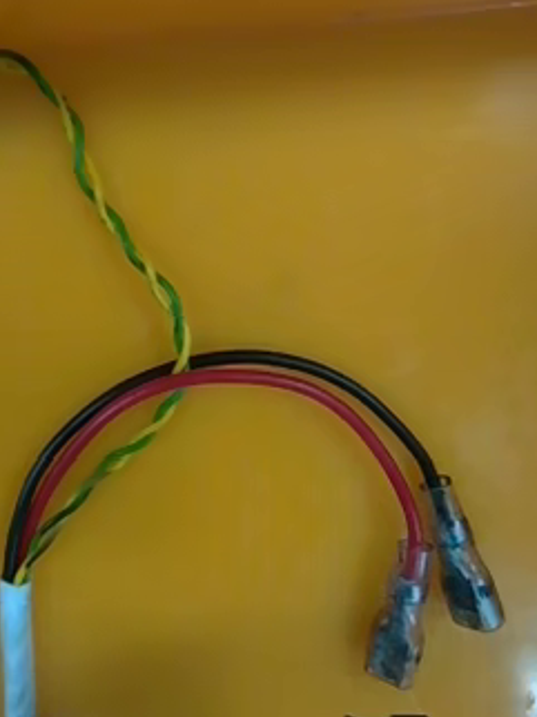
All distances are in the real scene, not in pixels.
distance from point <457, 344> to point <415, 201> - 2.1 cm
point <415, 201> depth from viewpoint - 12.0 cm
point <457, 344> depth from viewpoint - 12.7 cm
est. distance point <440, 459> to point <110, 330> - 5.1 cm
